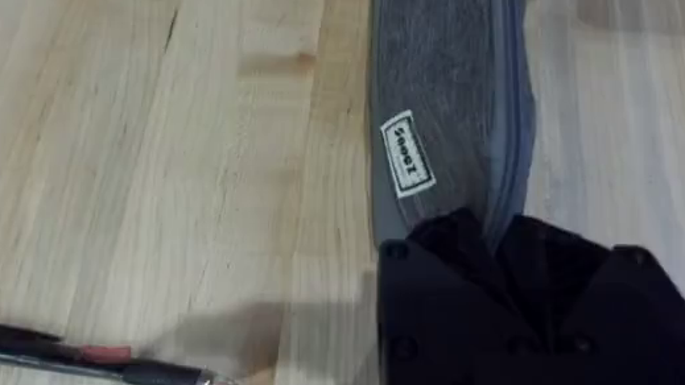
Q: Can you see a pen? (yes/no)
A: Yes
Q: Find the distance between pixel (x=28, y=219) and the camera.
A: Approx. 10.4in
